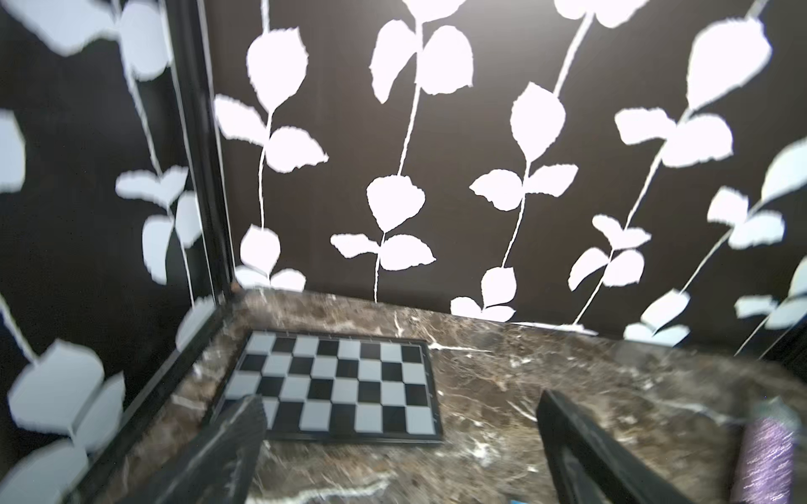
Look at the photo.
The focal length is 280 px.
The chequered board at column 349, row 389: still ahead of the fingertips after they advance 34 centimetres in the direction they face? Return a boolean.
false

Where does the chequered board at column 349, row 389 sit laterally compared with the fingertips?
It comes to 6.2 centimetres to the left.

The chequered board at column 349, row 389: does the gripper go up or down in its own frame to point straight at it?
You'd move down.

